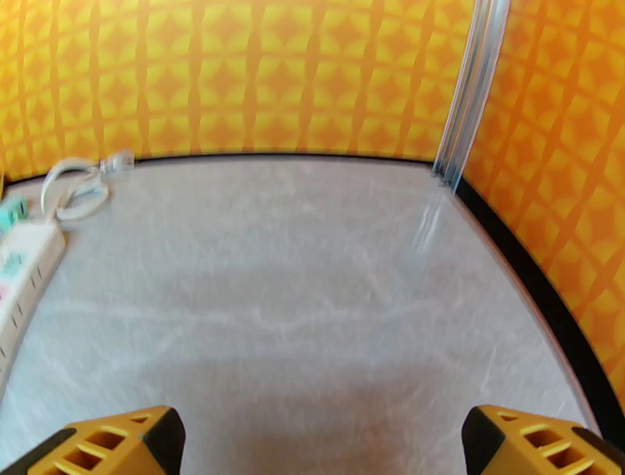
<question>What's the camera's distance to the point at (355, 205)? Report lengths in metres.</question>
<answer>roughly 0.354 metres</answer>
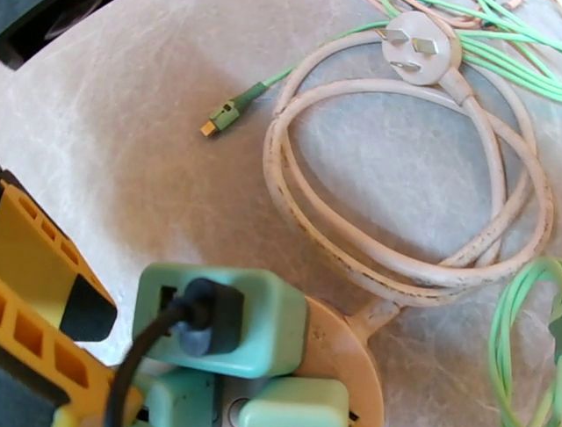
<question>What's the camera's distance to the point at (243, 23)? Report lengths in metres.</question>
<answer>roughly 0.204 metres</answer>
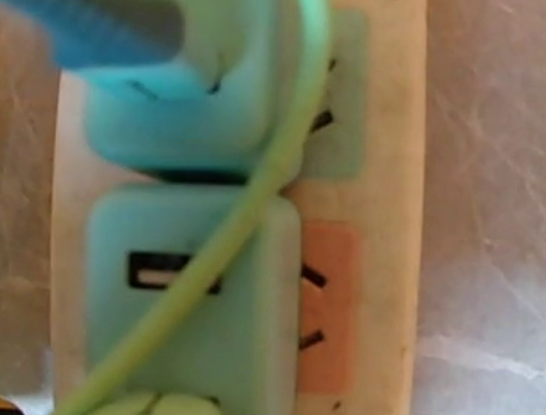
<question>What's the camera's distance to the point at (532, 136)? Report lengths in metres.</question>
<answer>roughly 0.144 metres</answer>
